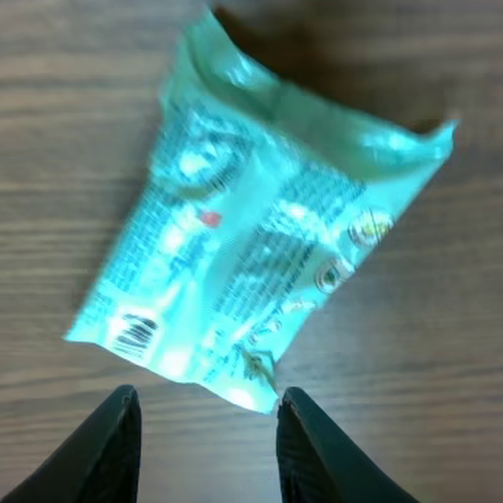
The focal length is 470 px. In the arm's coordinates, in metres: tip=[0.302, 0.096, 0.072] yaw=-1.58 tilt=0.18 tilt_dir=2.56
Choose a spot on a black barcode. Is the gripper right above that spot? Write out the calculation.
Black barcode: at (131, 343)
Spot straight below the gripper: (225, 256)
Error right in the image ≈ -0.032 m
Error up in the image ≈ -0.040 m
Image right, in the arm's axes = (cos(yaw), sin(yaw)) = (cos(-1.58), sin(-1.58)) = (-0.009, -1.000)
Image up, in the arm's axes = (-sin(yaw), cos(yaw)) = (1.000, -0.009)
Move = error right × image right + error up × image up = -0.032 × (-0.009, -1.000) + (-0.040) × (1.000, -0.009) = (-0.040, 0.032) m
Goal = tip + move = (0.302, 0.096) + (-0.040, 0.032) = (0.262, 0.128) m
Distance to move = √((-0.040)² + 0.032²) = 0.051 m
Lined up (within 0.02 m)? 0.051 ≥ 0.02, so no
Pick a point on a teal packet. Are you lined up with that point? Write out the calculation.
Teal packet: at (290, 176)
Spot straight below the gripper: (225, 256)
Error right in the image ≈ 0.016 m
Error up in the image ≈ 0.028 m
Image right, in the arm's axes = (cos(yaw), sin(yaw)) = (cos(-1.58), sin(-1.58)) = (-0.009, -1.000)
Image up, in the arm's axes = (-sin(yaw), cos(yaw)) = (1.000, -0.009)
Move = error right × image right + error up × image up = 0.016 × (-0.009, -1.000) + 0.028 × (1.000, -0.009) = (0.028, -0.016) m
Goal = tip + move = (0.302, 0.096) + (0.028, -0.016) = (0.330, 0.080) m
Distance to move = √(0.028² + (-0.016)²) = 0.032 m
Lined up (within 0.02 m)? 0.032 ≥ 0.02, so no
